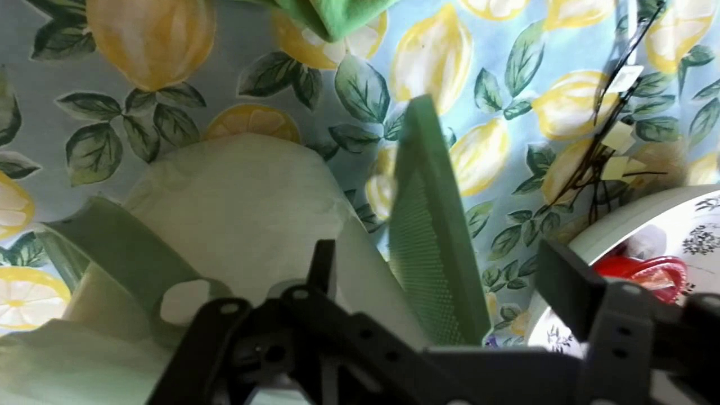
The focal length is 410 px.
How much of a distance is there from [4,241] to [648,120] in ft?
1.881

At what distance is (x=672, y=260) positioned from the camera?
0.492 metres

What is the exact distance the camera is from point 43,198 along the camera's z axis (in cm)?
29.8

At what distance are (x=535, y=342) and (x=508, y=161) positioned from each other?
279mm

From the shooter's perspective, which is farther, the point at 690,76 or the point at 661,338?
the point at 690,76

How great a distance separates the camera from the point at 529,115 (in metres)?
0.364

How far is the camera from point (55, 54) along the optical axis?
24.6 cm

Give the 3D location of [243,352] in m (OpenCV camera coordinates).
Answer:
(-0.031, 0.037, 0.105)

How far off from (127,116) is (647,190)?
527 millimetres

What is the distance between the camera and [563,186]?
433 mm

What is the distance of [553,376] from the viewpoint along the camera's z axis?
0.287 feet

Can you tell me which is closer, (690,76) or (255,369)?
(255,369)

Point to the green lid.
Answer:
(436, 239)

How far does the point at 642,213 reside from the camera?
415mm

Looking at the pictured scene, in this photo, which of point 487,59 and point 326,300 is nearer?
point 326,300

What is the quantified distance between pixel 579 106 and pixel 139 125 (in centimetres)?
36.4

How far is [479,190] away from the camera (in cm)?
40.2

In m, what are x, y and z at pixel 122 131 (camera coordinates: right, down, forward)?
(-0.166, -0.051, 0.285)
